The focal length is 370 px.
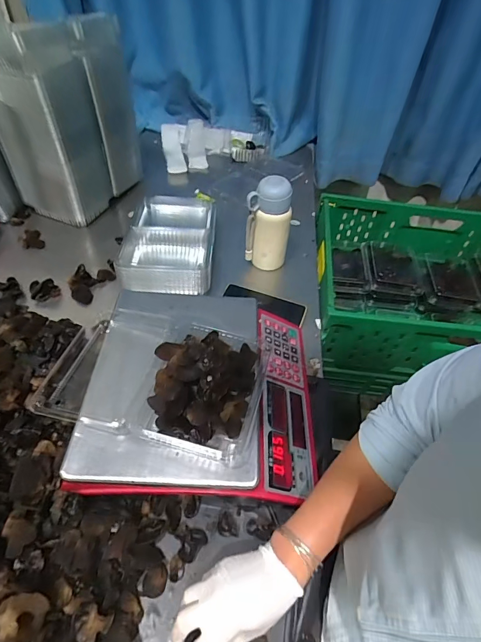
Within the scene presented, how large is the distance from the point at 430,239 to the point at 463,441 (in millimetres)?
862

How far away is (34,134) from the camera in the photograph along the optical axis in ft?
2.450

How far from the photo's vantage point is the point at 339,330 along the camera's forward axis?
71.6 cm

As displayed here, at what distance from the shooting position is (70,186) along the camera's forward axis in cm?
80.3

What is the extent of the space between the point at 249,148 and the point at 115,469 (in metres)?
1.031

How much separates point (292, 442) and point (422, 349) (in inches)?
15.20

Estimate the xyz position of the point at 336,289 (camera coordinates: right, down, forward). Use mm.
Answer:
(227, -75, 886)

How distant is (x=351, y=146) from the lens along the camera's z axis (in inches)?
45.54

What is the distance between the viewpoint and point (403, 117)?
3.536ft

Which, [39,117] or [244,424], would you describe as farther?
[39,117]

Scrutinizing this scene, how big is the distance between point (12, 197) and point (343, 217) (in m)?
0.797

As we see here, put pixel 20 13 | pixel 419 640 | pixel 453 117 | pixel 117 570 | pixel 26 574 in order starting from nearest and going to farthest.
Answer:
pixel 419 640
pixel 26 574
pixel 117 570
pixel 453 117
pixel 20 13

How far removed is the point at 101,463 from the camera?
417 millimetres

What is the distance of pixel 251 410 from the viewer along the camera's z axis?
457 mm

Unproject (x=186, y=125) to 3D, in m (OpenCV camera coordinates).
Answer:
(-0.185, -0.673, 1.287)

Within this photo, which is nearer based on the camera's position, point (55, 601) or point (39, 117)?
point (55, 601)

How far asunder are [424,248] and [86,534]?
3.165 feet

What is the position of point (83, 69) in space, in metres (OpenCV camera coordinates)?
(-0.314, -0.502, 0.746)

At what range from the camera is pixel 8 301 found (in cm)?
69.0

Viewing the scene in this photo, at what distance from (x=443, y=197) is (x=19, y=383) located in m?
1.304

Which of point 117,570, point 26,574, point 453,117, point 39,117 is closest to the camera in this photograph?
point 26,574

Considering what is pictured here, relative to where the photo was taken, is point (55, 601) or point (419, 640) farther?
point (55, 601)

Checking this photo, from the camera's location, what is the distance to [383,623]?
248 millimetres
